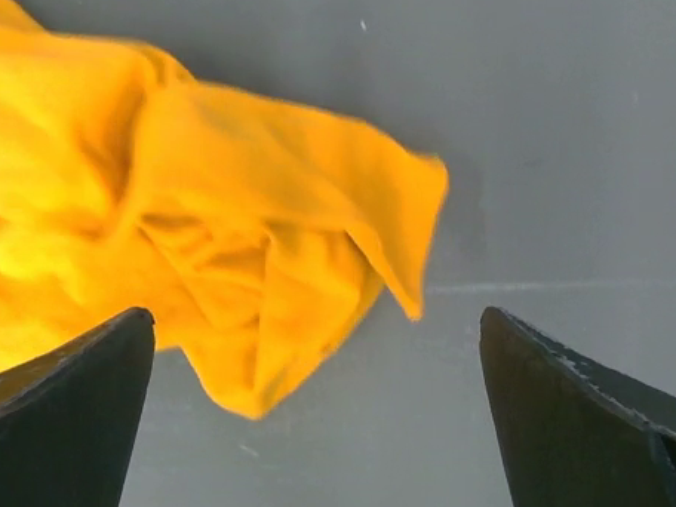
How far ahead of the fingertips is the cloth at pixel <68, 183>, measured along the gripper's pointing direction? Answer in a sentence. The gripper's remaining advance to be level with the cloth at pixel <68, 183> is 10.6 centimeters.
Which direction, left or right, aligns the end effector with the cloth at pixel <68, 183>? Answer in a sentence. With the gripper as reference, the cloth at pixel <68, 183> sits to the left.
